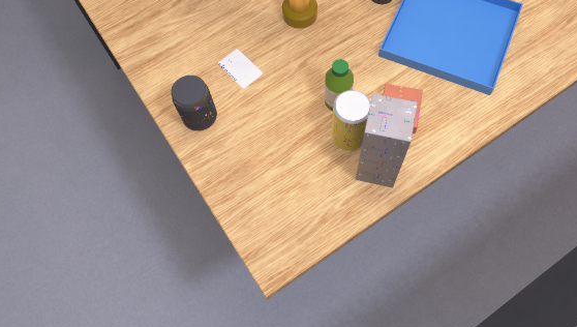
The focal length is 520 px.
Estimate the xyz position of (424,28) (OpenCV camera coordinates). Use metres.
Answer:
(0.290, -0.287, 1.081)

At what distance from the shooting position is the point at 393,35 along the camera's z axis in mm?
1078

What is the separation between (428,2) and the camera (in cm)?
110.6

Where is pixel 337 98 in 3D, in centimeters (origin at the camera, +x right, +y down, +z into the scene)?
(8.6, -11.2, 89.1)

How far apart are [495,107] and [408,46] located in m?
0.214

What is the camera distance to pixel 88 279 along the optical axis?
1.547 m

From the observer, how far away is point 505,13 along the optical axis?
1.085 m

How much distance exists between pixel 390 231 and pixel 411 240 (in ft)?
0.214

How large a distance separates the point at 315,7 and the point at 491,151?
2.832ft

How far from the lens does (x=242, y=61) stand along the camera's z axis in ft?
3.522

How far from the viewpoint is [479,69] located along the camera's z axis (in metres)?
1.036

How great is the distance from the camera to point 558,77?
1.025 meters

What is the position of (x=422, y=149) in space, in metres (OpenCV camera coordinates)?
(0.255, -0.027, 0.979)

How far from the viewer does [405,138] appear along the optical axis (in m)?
0.768

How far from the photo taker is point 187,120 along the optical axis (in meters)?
0.973
